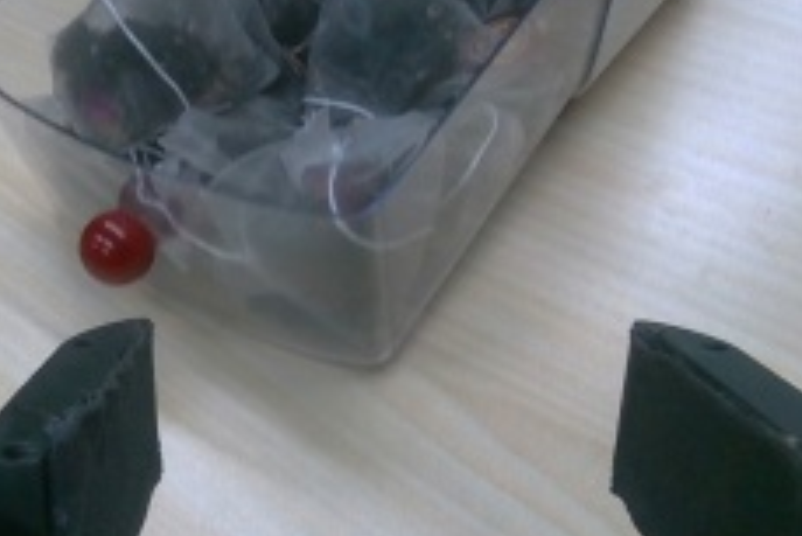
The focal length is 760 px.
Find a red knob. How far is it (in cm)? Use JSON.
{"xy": [117, 246], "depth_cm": 17.2}
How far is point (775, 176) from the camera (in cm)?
23.6
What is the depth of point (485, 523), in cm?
16.5
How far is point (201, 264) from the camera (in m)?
0.18
